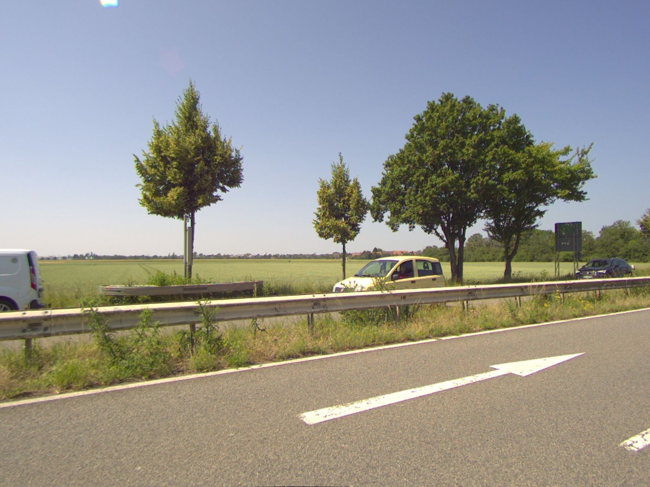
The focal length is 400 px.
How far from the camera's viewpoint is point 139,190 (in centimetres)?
1884

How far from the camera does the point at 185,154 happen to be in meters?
18.7

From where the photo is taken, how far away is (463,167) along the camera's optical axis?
28975 mm

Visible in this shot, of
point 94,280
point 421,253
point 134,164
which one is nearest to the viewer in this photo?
point 94,280

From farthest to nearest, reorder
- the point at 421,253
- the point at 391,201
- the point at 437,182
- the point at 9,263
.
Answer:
1. the point at 391,201
2. the point at 437,182
3. the point at 421,253
4. the point at 9,263

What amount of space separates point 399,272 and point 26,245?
979cm

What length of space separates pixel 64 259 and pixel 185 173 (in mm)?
10436

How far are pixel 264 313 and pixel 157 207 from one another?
1574 cm

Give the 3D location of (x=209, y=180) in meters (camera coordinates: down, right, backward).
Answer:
(-3.21, -6.15, -20.93)

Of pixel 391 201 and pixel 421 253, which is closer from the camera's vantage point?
pixel 421 253

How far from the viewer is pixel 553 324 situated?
8.20 meters

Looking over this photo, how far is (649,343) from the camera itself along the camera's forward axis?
6719mm

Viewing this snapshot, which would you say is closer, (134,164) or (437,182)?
(134,164)

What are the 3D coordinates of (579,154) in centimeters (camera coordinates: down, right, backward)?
(-626, 1858, -3040)

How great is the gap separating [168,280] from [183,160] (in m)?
6.64

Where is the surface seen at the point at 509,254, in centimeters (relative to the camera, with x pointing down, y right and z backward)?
(81, 1445, -3230)

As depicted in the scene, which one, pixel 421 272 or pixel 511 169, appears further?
pixel 511 169

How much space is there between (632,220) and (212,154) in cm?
5759

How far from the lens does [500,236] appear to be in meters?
31.9

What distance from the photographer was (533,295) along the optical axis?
11.1m

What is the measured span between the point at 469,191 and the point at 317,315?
27.0 m

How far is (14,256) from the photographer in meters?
9.16

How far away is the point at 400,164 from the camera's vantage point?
30.8m
